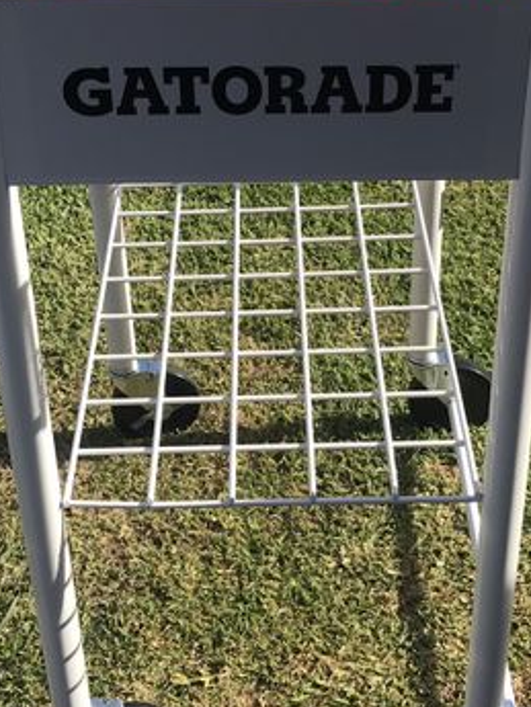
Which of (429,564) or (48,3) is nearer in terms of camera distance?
(48,3)

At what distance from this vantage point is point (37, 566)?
63.8 inches

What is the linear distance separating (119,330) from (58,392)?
25 cm

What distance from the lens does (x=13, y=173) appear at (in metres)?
1.29

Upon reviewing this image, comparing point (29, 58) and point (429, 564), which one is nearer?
point (29, 58)

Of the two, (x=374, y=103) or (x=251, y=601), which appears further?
(x=251, y=601)

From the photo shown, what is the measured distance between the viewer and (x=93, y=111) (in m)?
1.25

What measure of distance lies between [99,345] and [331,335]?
1.47 feet

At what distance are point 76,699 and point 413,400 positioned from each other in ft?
2.99

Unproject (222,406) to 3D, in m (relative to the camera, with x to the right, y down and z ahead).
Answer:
(-0.08, 0.10, 2.47)

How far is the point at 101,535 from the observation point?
2.22 metres

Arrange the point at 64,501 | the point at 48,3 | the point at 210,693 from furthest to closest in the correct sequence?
the point at 210,693 → the point at 64,501 → the point at 48,3

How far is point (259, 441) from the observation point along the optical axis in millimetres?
2410

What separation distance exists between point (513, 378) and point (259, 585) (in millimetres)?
800

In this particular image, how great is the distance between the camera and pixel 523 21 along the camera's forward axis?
3.91ft

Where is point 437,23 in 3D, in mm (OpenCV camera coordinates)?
(155, -297, 1190)

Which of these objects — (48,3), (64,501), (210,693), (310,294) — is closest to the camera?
(48,3)

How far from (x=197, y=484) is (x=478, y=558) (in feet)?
2.52

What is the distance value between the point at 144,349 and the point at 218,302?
23 cm

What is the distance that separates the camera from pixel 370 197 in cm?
298

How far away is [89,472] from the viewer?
7.67 ft

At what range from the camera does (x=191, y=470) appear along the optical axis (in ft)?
7.65

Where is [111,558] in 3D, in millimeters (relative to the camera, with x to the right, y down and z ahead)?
(-245, 327, 2181)
